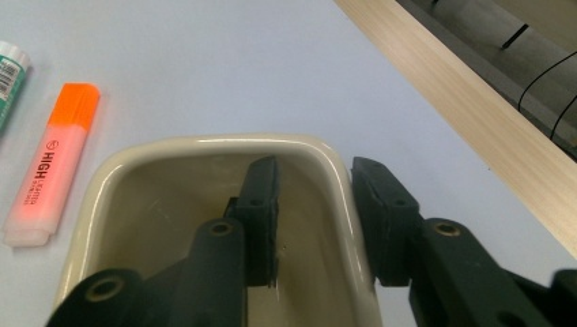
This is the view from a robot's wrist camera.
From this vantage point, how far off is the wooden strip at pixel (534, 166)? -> 10.3in
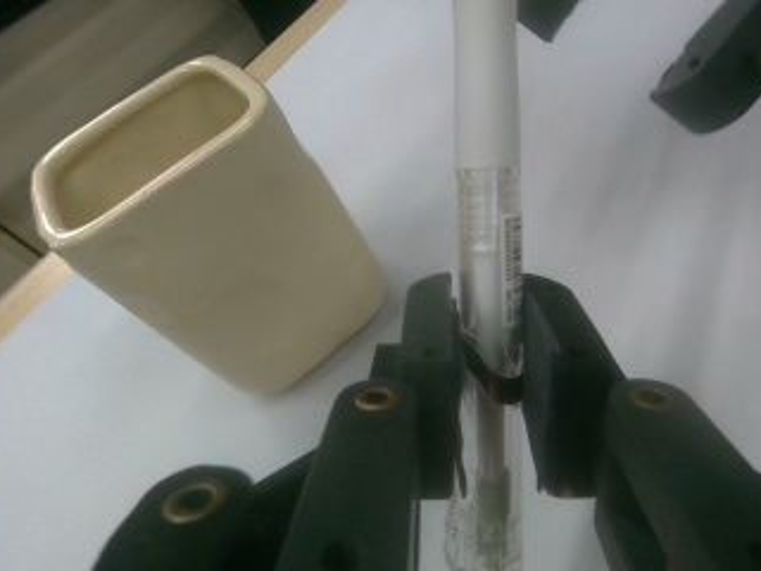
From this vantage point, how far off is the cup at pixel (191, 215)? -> 6.1in
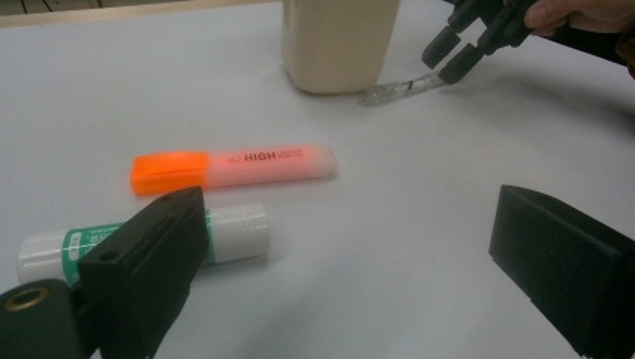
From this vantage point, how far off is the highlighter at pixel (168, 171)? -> 7.2in
